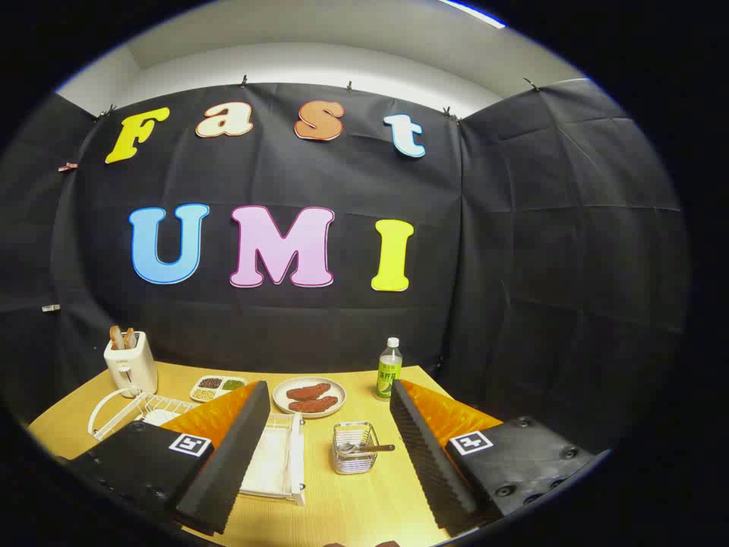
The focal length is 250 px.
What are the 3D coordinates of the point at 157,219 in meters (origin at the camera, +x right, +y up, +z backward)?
(-0.687, 0.223, -0.605)

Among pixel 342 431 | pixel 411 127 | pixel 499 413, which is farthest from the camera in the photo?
pixel 411 127

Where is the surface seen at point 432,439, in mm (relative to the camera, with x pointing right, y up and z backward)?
(29, -72, -73)

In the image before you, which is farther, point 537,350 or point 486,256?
point 486,256

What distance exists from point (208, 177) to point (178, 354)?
0.724 metres

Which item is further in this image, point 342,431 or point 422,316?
point 422,316

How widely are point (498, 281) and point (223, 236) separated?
1025 millimetres

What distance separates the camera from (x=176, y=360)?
2.115 feet

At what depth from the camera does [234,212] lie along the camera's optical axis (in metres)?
0.708

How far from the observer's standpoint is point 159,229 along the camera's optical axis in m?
0.611

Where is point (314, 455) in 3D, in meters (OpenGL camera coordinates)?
(-0.086, -0.417, -0.359)

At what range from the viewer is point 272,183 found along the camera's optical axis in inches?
29.52

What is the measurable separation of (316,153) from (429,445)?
0.949m

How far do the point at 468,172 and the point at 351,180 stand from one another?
1.943 ft

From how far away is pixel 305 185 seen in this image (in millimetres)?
791

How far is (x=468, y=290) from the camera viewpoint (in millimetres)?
1004

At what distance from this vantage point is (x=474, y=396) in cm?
88.2

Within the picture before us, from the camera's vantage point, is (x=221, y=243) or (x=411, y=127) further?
(x=411, y=127)

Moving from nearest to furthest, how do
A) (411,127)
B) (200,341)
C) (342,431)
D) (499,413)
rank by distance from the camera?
(342,431) → (200,341) → (499,413) → (411,127)

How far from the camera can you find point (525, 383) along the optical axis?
2.330 feet

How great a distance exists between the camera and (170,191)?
0.616 meters

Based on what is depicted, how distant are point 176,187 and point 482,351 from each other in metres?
1.367

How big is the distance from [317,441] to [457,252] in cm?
95.6
